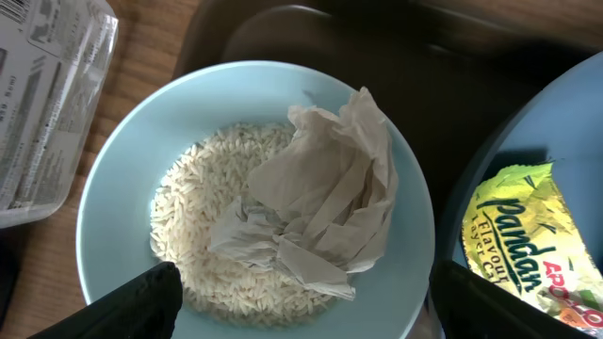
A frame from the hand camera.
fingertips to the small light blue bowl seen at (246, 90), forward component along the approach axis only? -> 0.045 metres
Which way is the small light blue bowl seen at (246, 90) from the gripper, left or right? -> left
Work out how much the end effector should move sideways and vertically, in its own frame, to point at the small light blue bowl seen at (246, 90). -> 0.021 metres left and 0.048 metres up
